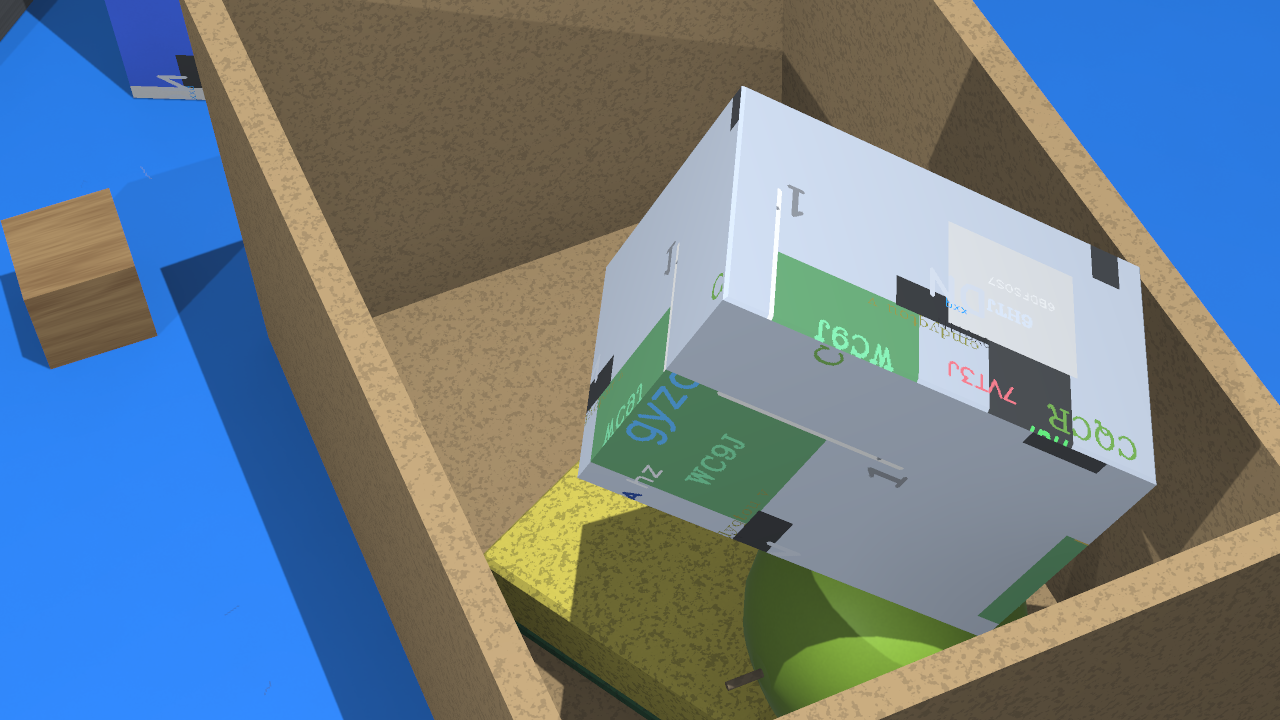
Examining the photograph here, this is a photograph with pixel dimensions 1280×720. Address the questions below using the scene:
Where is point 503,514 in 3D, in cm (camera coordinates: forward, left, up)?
(76.0, 4.4, -5.0)

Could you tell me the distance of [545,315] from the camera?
0.809 metres

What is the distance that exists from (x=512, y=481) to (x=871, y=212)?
25.2 centimetres

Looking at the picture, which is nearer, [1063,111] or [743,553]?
[743,553]

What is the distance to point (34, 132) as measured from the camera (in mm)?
875

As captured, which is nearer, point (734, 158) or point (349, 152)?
point (734, 158)

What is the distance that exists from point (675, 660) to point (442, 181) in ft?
0.634

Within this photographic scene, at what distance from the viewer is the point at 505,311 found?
811mm

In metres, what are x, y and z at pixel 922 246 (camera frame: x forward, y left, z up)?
(0.547, -0.065, 0.026)

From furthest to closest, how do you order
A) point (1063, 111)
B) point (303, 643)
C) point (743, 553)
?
point (1063, 111)
point (303, 643)
point (743, 553)

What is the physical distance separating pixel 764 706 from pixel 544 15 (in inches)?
9.02

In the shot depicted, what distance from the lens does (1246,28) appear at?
2.900 feet

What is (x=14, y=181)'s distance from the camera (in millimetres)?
861

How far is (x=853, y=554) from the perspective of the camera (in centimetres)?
56.6

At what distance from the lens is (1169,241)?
0.822 meters

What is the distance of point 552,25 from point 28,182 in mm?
232

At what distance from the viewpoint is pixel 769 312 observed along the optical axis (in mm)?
509
